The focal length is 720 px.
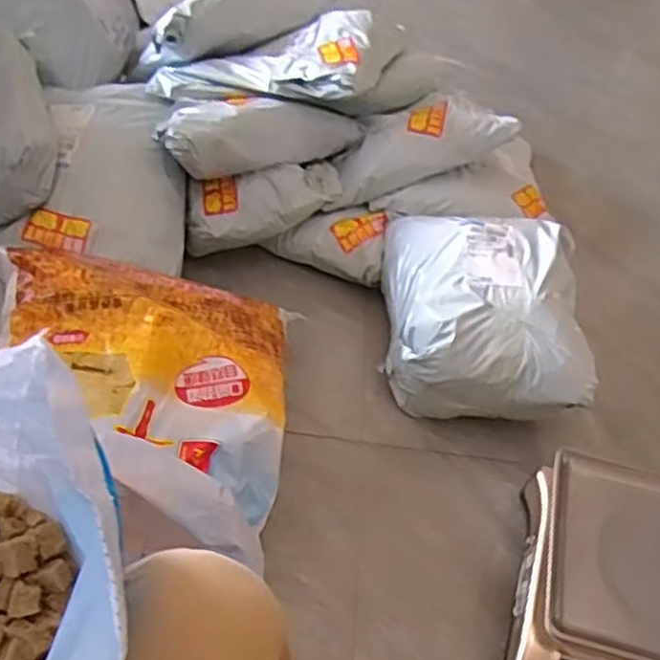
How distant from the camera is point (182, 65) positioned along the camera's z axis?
1146 millimetres

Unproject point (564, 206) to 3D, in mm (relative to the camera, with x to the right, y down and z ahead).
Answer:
(416, -209, 1423)

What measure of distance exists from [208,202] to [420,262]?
0.325m

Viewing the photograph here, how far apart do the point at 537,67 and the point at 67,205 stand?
3.882 ft

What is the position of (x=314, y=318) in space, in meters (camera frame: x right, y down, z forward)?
(-0.029, -0.013, 1.137)

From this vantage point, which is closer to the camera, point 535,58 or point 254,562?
point 254,562

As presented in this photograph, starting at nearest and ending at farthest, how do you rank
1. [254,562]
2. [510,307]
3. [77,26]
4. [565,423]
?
1. [254,562]
2. [510,307]
3. [565,423]
4. [77,26]

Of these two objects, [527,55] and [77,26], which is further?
[527,55]

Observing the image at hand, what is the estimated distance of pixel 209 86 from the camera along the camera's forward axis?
111.9 centimetres

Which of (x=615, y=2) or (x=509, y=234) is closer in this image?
(x=509, y=234)

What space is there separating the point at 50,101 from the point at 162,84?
168 millimetres

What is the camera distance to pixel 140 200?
1.046 m

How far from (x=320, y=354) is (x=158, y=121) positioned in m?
0.406

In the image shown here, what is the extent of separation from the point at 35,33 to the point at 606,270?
0.993 metres

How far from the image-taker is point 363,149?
3.784ft

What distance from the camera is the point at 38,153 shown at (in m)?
0.927

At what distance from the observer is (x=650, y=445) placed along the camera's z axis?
111.3cm

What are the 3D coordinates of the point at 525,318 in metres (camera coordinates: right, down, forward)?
(0.240, -0.007, 0.953)

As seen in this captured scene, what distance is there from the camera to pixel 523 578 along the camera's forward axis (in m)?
0.827

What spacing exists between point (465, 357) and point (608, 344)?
0.401 m

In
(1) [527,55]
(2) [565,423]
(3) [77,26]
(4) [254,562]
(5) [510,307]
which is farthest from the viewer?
(1) [527,55]

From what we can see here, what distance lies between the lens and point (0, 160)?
91.7cm

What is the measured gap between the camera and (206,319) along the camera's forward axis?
861 mm
